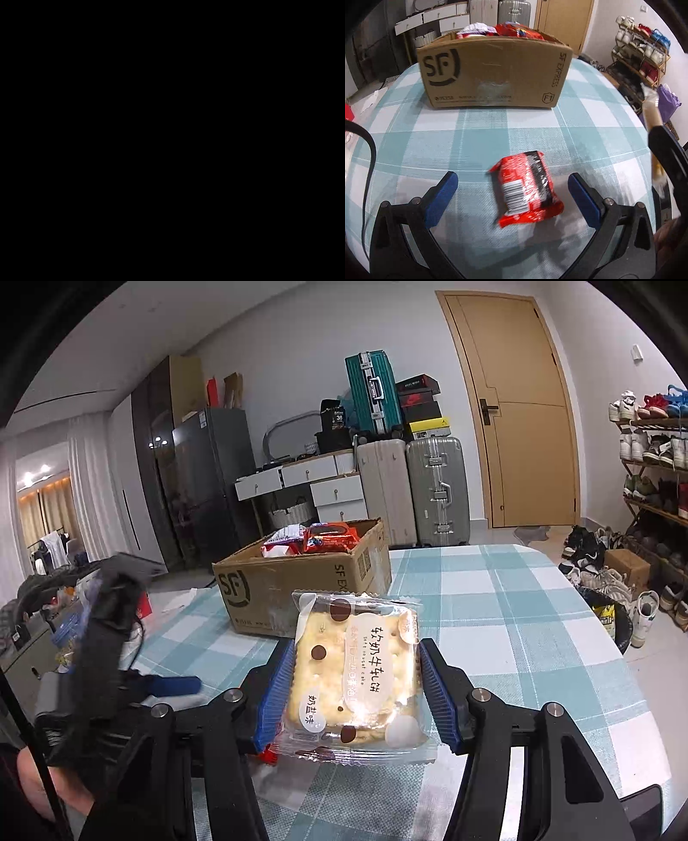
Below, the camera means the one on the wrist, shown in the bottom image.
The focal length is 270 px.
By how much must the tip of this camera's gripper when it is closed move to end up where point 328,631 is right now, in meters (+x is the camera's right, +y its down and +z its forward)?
(-0.015, -0.011, 0.001)

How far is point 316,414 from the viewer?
6.651 feet

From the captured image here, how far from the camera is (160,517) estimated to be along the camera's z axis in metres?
2.476

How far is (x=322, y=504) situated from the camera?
1.963 metres

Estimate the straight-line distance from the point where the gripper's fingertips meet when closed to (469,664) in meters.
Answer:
0.171

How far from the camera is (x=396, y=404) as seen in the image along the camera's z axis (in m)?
1.567

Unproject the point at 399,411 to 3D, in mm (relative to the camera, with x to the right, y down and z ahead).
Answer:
(311, -1205, 1601)

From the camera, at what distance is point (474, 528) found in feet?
7.338

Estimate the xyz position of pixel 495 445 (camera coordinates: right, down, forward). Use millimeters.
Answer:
(1249, -1197, 1899)

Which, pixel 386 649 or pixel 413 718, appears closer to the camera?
pixel 413 718

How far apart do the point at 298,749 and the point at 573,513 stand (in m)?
2.992

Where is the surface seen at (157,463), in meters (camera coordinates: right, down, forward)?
(-2.276, -1.328, 2.179)

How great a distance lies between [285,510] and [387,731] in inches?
83.87

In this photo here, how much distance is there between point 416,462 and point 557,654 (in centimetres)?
169.8

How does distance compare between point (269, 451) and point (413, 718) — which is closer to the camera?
point (413, 718)

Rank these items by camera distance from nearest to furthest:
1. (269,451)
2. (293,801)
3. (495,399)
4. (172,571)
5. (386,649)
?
1. (386,649)
2. (293,801)
3. (495,399)
4. (269,451)
5. (172,571)

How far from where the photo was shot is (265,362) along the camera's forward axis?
189.0cm

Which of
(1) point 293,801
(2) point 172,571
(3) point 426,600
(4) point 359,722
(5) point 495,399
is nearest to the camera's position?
(4) point 359,722

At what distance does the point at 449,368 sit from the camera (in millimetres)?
1650

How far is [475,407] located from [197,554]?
10.449ft

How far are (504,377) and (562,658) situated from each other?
2628 mm

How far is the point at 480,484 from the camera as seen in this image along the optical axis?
2.064m

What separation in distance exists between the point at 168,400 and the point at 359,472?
237.5 centimetres

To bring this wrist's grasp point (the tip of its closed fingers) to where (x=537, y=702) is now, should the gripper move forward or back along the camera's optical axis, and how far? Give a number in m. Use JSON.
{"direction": "forward", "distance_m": 0.046}

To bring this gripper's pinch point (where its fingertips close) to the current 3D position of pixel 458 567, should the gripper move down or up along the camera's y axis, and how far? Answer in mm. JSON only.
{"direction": "up", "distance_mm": 59}

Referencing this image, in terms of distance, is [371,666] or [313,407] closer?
[371,666]

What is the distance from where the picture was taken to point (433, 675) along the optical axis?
95 millimetres
